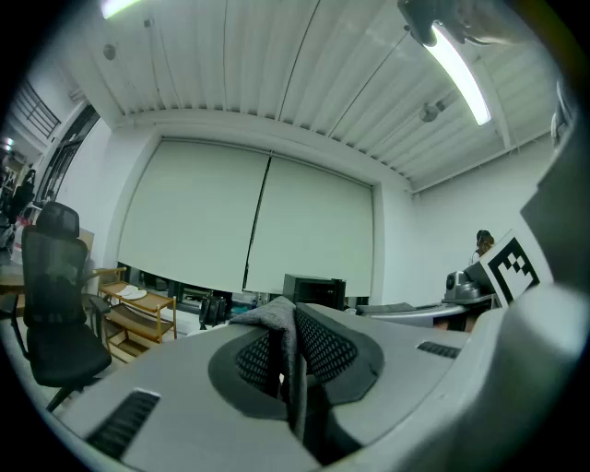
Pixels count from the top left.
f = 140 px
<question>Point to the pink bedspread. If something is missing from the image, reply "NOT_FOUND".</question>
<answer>NOT_FOUND</answer>
